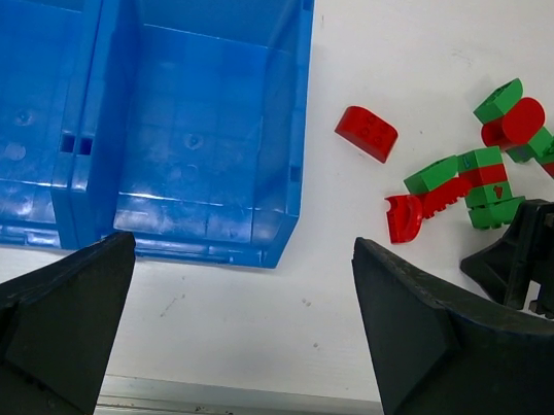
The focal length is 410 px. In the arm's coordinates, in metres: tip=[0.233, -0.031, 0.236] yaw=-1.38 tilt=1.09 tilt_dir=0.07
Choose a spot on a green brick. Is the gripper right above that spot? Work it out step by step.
Green brick: at (508, 95)
Where the gripper would land: (199, 261)
Error right in the picture: about 0.327 m
Error up in the picture: about 0.183 m
Picture right, in the arm's axes = (cos(yaw), sin(yaw)) = (cos(-1.38), sin(-1.38)) = (0.190, -0.982)
Picture up, in the arm's axes = (-sin(yaw), cos(yaw)) = (0.982, 0.190)
Move = error right * picture right + error up * picture up = 0.327 * (0.190, -0.982) + 0.183 * (0.982, 0.190) = (0.242, -0.286) m
Target = tip + move = (0.233, -0.031) + (0.242, -0.286) = (0.475, -0.317) m
Length of the move = sqrt(0.242^2 + (-0.286)^2) = 0.375 m
Lined up (within 0.02 m)? 0.375 >= 0.02, so no
